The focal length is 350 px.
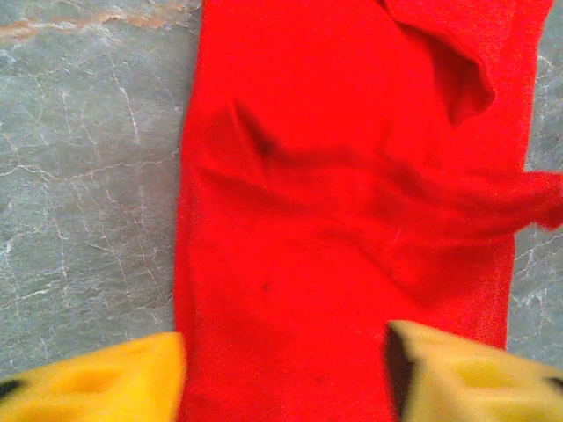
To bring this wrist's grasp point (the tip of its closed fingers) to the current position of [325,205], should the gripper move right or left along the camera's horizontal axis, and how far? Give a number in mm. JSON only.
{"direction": "right", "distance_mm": 20}

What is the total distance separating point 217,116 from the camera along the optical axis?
5.45 inches

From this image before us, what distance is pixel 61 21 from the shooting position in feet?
0.399

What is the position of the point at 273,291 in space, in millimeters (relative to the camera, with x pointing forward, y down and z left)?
(149, 34, 2)

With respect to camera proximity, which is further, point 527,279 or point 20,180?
point 527,279

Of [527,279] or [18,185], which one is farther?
[527,279]

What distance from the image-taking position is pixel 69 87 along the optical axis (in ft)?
0.408

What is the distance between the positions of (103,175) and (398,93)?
13.5 centimetres

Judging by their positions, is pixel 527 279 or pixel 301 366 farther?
pixel 527 279

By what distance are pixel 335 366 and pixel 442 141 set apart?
0.406 feet

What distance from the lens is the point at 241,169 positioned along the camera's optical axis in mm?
138

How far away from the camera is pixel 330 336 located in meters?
0.162

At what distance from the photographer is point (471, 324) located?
192 mm

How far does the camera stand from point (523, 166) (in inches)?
7.52

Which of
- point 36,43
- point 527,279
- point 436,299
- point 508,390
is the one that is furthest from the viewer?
point 527,279

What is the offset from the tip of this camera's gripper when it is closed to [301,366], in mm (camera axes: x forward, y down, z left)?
(65, 36, -10)

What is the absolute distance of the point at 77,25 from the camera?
123 millimetres

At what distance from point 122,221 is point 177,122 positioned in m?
0.045

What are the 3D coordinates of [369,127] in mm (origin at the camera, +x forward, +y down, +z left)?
(161, -39, -43)

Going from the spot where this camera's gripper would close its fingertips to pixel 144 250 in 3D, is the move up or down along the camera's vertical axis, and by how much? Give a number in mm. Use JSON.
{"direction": "up", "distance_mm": 19}

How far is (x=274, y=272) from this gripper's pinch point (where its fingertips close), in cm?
5.6

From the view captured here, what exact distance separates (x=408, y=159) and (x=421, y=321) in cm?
8.4

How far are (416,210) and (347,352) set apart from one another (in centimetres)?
7.6

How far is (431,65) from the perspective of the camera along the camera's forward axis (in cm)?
16.7

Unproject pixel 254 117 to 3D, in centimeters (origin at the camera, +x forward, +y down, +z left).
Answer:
(14.1, -3.9, 0.9)

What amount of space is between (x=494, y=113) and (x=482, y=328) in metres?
0.120

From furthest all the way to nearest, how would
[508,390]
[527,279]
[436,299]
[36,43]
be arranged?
[527,279], [436,299], [36,43], [508,390]
